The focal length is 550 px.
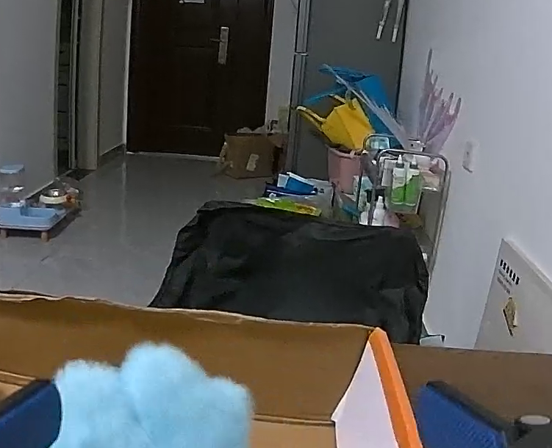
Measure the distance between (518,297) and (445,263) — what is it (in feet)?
2.04

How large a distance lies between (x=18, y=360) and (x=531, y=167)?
3.895 feet

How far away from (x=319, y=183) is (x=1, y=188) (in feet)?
5.41

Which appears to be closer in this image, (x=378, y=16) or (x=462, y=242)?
(x=462, y=242)

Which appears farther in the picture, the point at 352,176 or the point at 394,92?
the point at 394,92

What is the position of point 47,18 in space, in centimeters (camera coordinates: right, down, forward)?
(-131.9, -122.8, 286.2)

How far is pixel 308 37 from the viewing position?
268.6cm

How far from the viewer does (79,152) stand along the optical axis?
364.4 cm

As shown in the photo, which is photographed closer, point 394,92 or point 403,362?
point 403,362

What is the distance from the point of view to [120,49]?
13.854 ft

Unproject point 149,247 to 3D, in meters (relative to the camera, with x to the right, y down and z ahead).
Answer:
(-0.622, 0.116, 2.655)

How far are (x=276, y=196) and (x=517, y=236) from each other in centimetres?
156.7

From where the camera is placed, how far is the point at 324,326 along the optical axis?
0.964ft

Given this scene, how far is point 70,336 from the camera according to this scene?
0.30 m

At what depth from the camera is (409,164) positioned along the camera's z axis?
171.2 cm

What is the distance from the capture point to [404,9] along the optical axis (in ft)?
8.63

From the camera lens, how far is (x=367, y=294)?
1043 mm

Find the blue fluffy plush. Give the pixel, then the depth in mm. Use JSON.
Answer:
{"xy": [151, 446], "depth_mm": 109}
